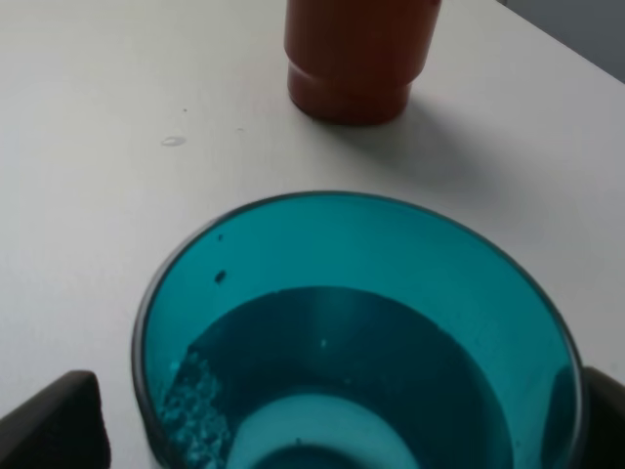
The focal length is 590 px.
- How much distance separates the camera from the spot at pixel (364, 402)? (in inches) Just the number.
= 6.1
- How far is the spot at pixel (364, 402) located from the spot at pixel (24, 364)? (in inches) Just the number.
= 4.7
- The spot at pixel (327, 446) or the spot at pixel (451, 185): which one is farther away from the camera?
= spot at pixel (451, 185)
